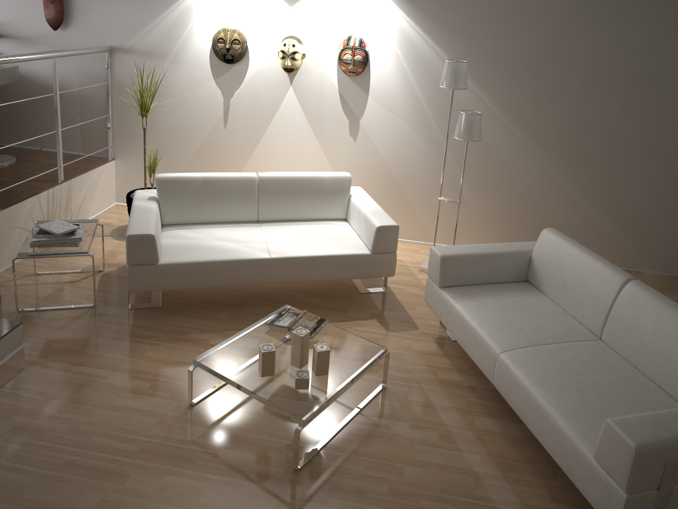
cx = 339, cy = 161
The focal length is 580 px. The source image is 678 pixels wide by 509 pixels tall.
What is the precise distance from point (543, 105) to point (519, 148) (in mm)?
404

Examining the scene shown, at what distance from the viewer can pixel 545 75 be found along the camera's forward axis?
4.67 m

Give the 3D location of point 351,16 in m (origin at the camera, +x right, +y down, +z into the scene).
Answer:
(0.10, -1.20, 4.81)

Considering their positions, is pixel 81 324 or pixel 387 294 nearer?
pixel 81 324

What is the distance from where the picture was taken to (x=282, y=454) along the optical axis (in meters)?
2.64

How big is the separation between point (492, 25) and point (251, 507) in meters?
3.73

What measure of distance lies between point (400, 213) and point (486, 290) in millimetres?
1723

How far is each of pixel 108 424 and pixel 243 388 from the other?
2.22 ft

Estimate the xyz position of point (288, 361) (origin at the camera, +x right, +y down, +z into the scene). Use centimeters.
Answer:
(-25, 100, 291)

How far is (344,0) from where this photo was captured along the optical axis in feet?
15.7

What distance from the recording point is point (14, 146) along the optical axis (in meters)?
5.63

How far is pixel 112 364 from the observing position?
320cm

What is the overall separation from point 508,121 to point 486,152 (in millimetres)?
315

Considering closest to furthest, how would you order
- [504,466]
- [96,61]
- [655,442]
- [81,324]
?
[655,442] → [504,466] → [81,324] → [96,61]

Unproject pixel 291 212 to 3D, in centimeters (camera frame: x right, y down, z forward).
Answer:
(-36, 38, 437)

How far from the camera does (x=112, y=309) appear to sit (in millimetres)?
3747

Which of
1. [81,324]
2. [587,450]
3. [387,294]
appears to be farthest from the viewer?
[387,294]

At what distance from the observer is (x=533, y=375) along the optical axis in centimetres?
271

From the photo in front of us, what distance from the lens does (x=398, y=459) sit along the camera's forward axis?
2.66 metres

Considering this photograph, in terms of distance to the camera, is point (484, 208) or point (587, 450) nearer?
point (587, 450)

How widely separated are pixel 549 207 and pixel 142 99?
3.49m

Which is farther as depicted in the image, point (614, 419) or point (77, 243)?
point (77, 243)

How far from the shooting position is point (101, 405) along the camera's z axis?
2.87 meters
